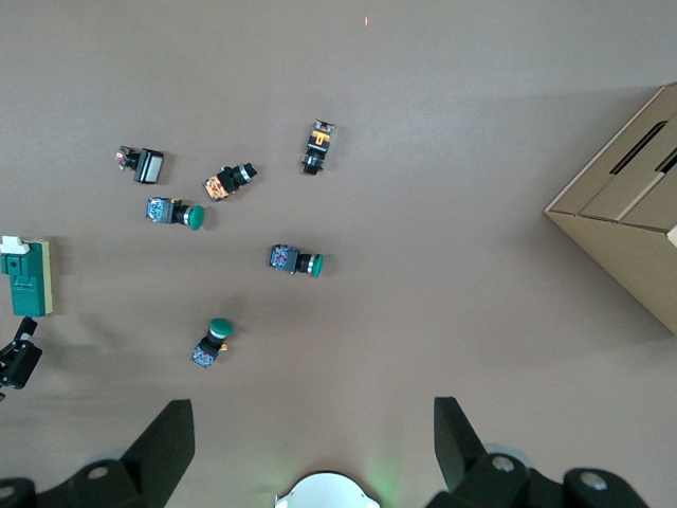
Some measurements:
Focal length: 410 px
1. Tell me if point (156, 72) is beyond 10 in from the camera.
Yes
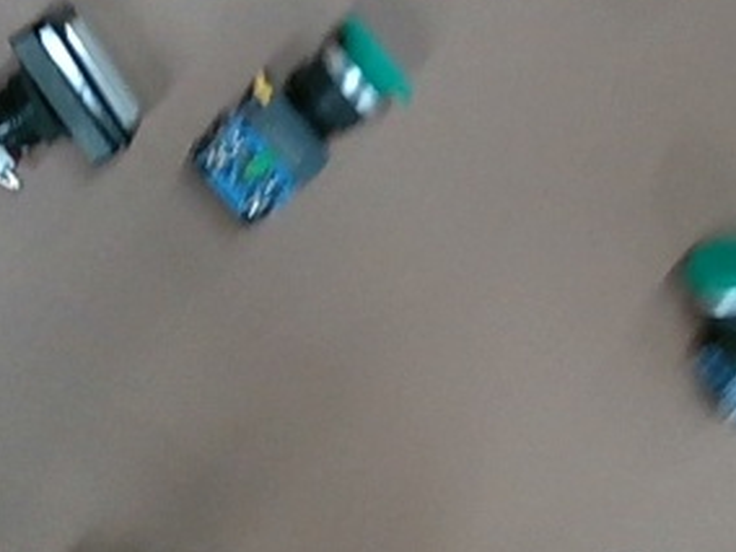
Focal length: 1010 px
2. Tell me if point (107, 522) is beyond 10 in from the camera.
Yes
